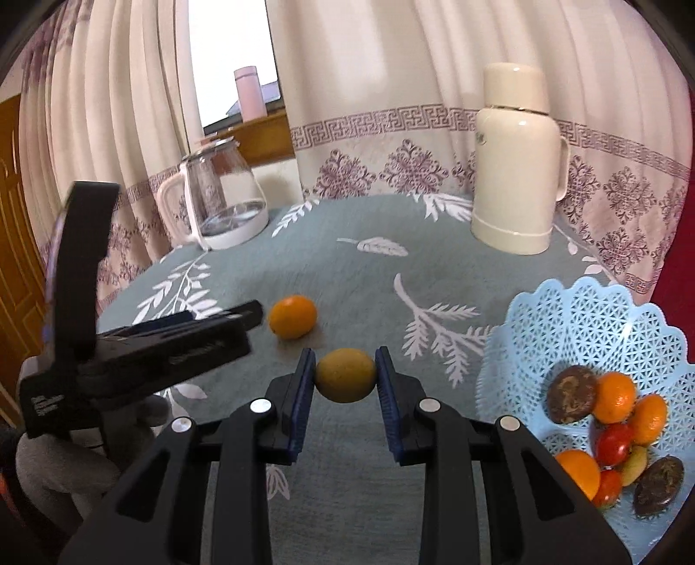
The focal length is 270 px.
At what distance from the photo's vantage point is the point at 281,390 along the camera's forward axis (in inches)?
3.51

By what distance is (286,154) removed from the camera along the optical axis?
57.6 centimetres

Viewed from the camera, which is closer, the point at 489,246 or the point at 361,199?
the point at 489,246

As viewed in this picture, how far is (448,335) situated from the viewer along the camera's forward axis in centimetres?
20.9

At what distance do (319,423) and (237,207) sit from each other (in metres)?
0.421

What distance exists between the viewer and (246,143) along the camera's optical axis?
57.1cm

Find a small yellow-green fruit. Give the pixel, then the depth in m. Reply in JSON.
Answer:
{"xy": [345, 374], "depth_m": 0.106}

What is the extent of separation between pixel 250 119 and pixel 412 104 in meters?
0.395

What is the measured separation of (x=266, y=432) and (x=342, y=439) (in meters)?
0.105

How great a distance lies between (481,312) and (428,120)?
15.84 inches

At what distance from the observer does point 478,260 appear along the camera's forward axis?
0.289 m

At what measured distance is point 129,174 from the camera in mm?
551

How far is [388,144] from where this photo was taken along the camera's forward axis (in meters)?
0.495

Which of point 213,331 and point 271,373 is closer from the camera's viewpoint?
point 213,331

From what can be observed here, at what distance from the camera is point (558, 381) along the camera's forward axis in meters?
0.128

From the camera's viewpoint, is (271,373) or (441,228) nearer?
(271,373)

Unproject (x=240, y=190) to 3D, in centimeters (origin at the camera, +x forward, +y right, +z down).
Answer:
(44.3, -19.4, -17.7)

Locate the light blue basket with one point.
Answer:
(578, 313)

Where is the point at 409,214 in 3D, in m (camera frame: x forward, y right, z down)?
(0.422, 0.106, -0.119)
